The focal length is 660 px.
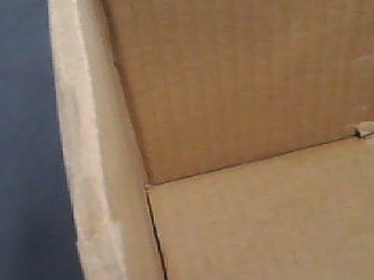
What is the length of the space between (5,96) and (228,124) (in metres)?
0.347

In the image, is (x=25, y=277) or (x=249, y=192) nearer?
(x=249, y=192)

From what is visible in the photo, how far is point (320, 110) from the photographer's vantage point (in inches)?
13.04

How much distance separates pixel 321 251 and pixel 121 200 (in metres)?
0.201

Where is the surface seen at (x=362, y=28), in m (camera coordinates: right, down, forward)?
(0.074, -0.048, 0.295)

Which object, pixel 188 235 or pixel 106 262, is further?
pixel 188 235

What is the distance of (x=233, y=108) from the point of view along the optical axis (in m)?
0.316

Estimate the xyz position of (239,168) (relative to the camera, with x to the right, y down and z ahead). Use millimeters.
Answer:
(27, 15, 346)

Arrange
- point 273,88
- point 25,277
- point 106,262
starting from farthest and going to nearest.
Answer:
point 25,277 > point 273,88 > point 106,262

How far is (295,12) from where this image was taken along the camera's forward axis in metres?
0.279

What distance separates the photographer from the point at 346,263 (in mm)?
314

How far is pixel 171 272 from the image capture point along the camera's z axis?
31.8 centimetres

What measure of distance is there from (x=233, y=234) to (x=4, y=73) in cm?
38.5

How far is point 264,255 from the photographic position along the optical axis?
0.320 meters

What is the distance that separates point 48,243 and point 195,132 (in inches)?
8.64

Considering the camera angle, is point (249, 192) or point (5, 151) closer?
point (249, 192)

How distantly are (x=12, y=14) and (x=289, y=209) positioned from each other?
0.476 m

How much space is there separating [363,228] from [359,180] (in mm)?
26

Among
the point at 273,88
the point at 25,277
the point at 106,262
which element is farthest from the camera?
the point at 25,277

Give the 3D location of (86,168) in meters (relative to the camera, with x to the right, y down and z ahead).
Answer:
(-0.018, 0.005, 0.115)

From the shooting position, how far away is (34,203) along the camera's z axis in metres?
0.515

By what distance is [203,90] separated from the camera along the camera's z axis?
302mm

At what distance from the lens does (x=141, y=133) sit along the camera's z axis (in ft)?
1.030
